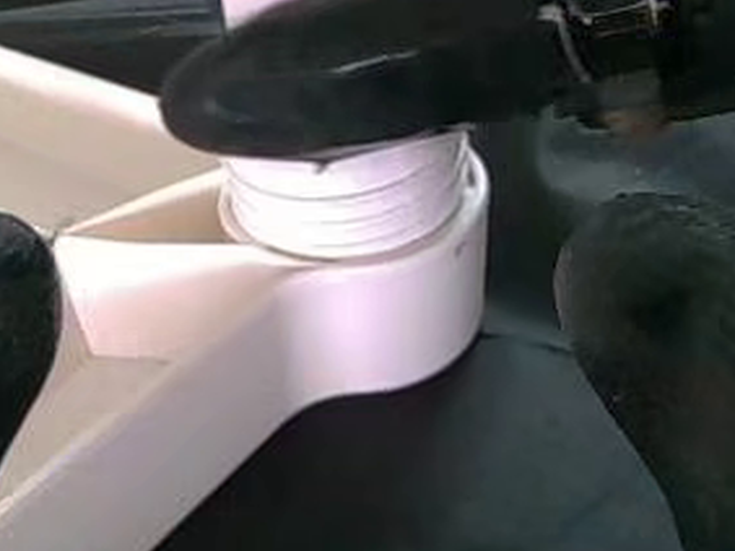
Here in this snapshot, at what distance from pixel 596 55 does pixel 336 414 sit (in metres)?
0.093

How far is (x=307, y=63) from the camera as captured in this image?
171 millimetres

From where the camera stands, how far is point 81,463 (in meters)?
0.171

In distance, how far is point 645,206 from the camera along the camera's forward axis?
96mm

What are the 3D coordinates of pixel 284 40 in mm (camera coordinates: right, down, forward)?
(-14, -39, 173)

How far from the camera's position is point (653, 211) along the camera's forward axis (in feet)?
0.309

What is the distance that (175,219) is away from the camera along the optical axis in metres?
0.219

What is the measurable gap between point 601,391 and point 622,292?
0.012 m

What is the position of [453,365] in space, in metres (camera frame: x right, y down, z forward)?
(0.018, 0.019, 0.228)

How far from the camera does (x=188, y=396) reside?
18.9cm

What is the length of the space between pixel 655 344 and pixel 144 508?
125mm

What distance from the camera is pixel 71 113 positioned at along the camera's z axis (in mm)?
281

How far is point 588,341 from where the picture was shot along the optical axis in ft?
0.332

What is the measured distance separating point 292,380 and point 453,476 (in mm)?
37

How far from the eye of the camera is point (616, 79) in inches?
6.64

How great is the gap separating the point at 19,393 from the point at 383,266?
0.399 feet

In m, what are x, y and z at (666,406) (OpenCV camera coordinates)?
(0.023, 0.010, 0.088)

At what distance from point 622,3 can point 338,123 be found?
0.155 ft
